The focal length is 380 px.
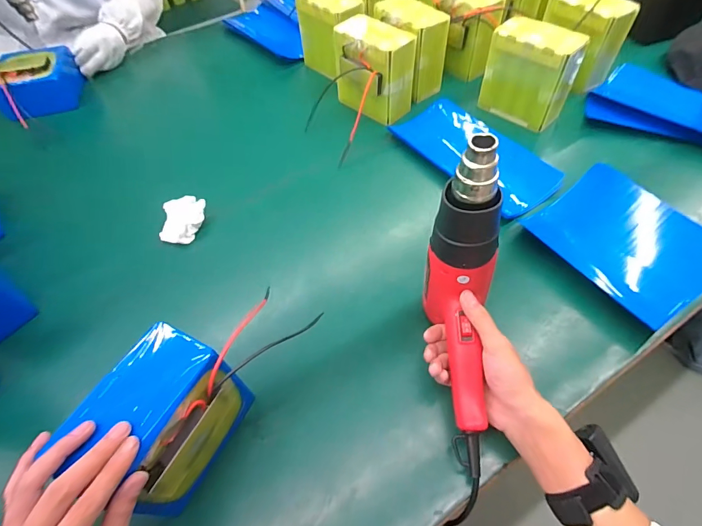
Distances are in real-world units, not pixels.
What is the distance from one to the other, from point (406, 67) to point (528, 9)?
342 mm

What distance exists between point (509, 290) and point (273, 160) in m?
0.474

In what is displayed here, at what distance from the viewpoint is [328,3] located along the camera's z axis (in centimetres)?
75.8

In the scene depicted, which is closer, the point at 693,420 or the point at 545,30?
the point at 545,30

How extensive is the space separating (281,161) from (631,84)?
72.4 centimetres

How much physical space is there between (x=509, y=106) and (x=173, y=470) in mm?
764

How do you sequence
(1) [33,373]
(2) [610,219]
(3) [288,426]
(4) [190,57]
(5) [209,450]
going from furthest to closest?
(4) [190,57] → (2) [610,219] → (1) [33,373] → (3) [288,426] → (5) [209,450]

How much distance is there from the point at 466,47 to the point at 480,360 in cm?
66.4

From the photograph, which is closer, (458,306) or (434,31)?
(458,306)

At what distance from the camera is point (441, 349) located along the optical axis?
0.438 meters

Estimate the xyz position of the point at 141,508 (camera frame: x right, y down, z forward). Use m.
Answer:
(-0.201, 0.237, 0.366)

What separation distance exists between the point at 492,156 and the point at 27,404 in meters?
0.617

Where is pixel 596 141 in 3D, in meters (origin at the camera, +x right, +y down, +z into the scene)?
(0.458, -0.226, 0.712)

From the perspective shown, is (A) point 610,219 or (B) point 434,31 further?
(B) point 434,31

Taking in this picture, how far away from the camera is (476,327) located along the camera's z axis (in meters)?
0.394

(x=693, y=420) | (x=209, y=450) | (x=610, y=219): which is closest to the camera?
(x=209, y=450)

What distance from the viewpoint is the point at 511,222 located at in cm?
58.1

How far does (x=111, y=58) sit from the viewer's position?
0.903 meters

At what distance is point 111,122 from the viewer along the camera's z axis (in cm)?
85.5

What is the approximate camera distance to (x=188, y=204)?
0.618 metres

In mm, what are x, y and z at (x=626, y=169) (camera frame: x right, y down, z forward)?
(488, -166, 675)

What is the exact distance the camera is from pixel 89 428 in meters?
0.305

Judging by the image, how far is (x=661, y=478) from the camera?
3.559 feet
